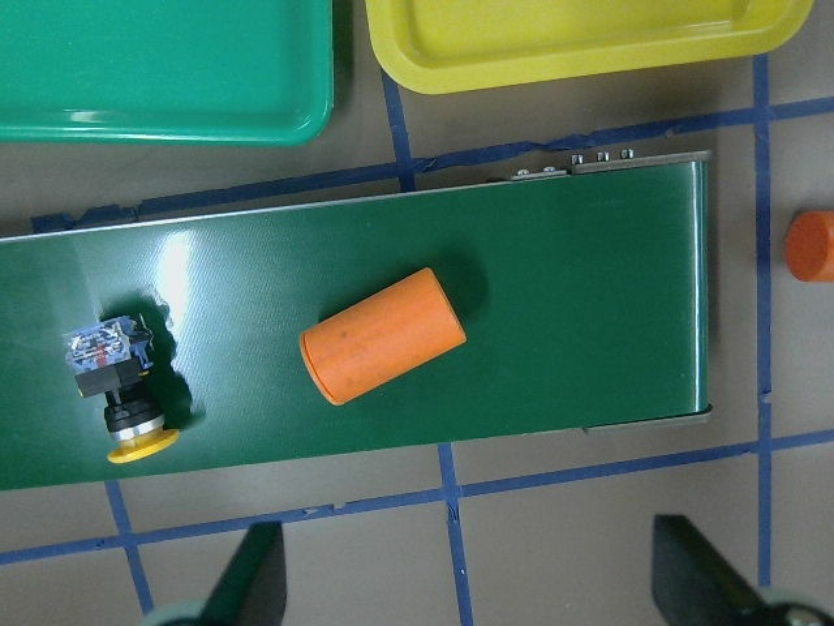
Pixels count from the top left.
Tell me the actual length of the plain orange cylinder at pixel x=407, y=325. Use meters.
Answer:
About 0.085 meters, I think.
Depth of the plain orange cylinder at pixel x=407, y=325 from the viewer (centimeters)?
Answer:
32.4 centimeters from the camera.
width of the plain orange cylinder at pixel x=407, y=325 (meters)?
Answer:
I'd estimate 0.045 meters.
